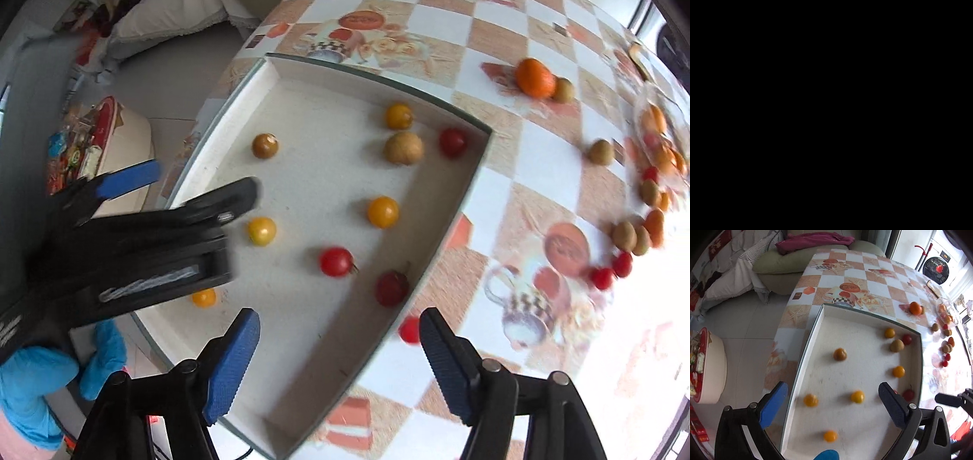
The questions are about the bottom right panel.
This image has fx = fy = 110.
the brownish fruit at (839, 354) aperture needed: 2.2 centimetres.
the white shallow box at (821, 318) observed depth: 19.3 centimetres.
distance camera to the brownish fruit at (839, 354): 17.1 centimetres.
